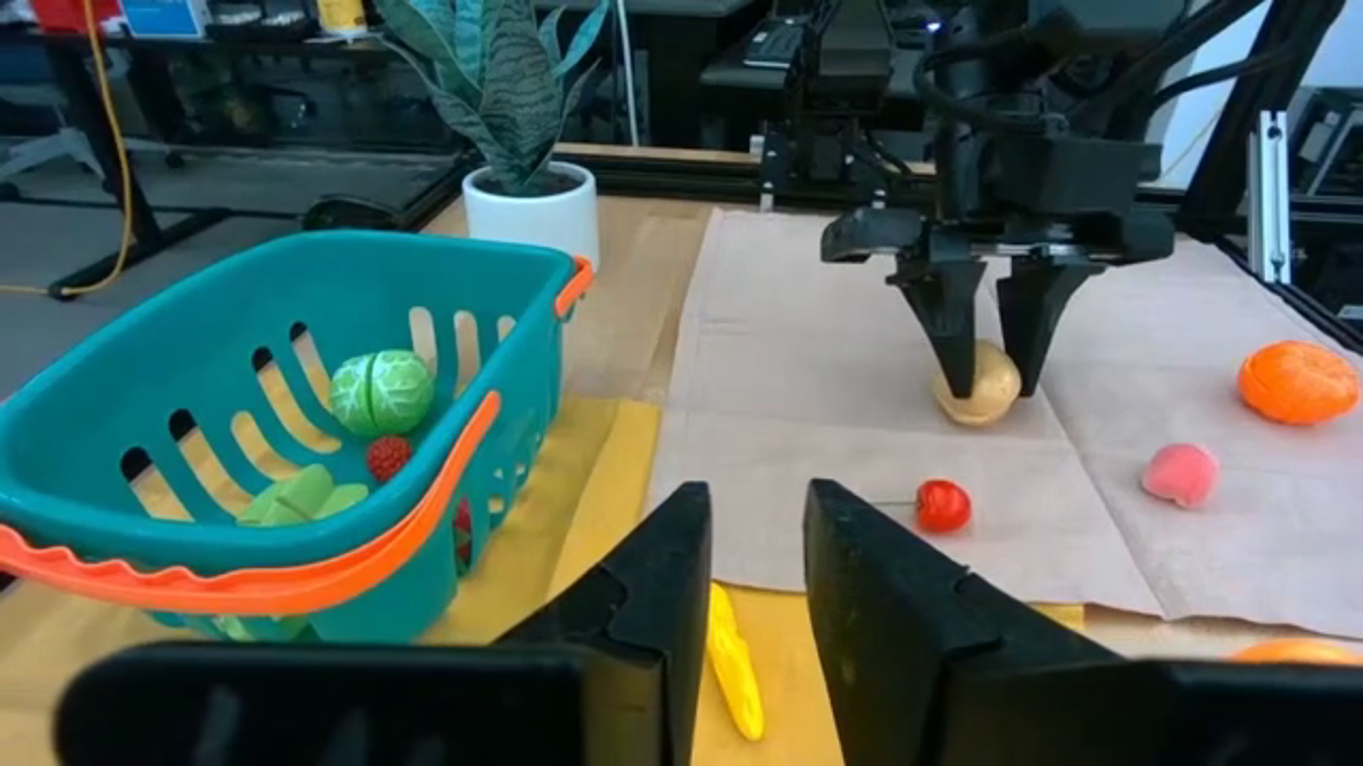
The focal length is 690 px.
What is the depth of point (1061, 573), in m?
0.30
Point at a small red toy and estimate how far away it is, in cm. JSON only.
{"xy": [944, 501], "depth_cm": 31.5}
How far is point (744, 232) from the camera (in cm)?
61.7
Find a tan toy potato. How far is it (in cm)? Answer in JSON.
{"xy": [976, 411], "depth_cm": 37.9}
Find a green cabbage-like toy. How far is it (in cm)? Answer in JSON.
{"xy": [380, 381], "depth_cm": 35.1}
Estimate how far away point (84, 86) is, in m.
2.13
